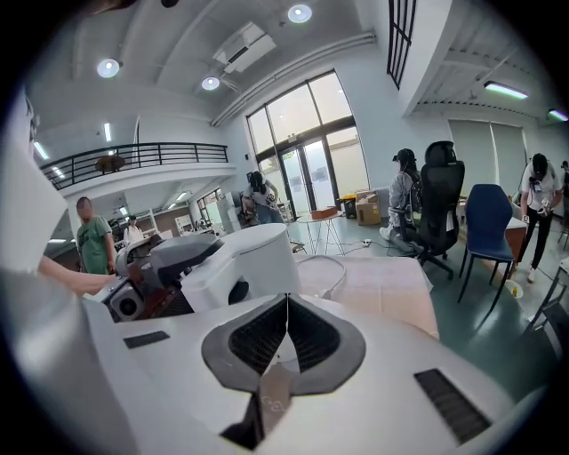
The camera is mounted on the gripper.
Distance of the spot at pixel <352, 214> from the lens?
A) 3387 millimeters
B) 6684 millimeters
A)
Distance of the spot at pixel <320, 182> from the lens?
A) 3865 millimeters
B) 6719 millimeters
A)
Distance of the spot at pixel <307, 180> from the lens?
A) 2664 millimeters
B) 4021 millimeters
B)
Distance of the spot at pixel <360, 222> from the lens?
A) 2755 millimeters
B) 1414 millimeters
A)
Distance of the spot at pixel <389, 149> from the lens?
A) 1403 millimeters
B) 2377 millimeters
B)
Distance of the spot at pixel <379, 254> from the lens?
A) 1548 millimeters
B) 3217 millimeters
A)
